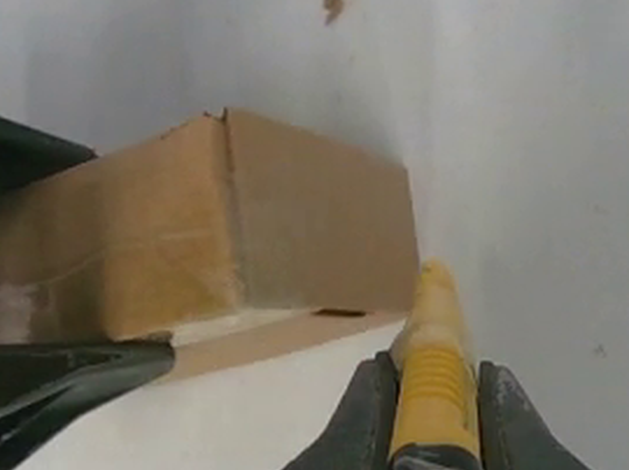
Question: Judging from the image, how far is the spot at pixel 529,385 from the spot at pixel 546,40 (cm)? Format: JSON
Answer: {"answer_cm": 10.8}

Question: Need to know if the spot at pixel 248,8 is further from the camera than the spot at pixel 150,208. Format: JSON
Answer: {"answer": true}

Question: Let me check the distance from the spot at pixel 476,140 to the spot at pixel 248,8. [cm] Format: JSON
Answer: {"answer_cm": 10.8}

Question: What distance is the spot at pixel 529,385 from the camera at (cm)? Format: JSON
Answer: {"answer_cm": 27.5}

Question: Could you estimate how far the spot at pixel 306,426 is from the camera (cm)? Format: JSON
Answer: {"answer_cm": 31.9}

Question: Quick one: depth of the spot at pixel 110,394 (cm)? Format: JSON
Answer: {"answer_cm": 24.7}

